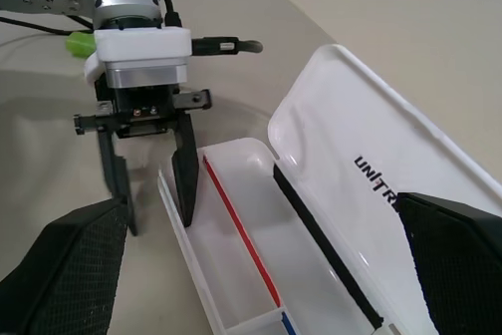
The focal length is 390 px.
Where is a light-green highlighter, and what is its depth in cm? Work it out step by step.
Location: (81, 40)
Edge pixels: (79, 57), (82, 33)
Size in the image = √((82 − 79)² + (57 − 33)²) = 24 px
Real size ≈ 2.6 cm
Depth = focal length × real size / size in the image = 390 × 2.6 / 24 = 42.2 cm
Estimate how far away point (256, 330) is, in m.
0.22
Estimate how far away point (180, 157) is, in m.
0.26
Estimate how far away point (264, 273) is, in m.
0.24
